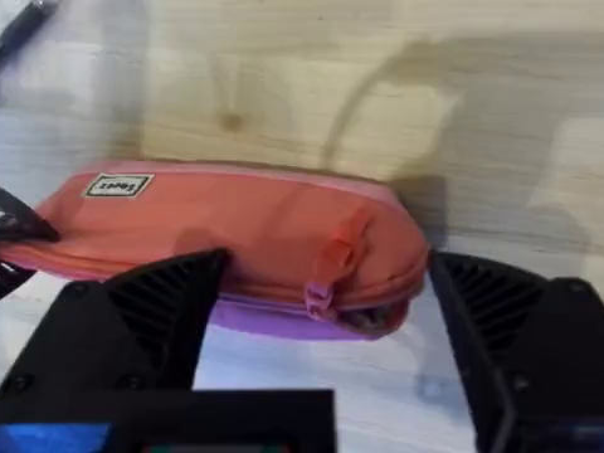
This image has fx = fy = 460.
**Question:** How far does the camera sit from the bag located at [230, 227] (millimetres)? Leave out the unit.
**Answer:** 230

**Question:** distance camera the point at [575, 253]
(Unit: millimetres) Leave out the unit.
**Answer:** 253

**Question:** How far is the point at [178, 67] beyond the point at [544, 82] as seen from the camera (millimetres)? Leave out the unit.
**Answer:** 46

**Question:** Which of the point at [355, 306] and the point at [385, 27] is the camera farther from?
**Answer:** point at [385, 27]

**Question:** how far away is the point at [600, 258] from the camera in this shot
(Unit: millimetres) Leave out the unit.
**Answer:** 250

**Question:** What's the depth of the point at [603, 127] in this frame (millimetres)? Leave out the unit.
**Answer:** 235

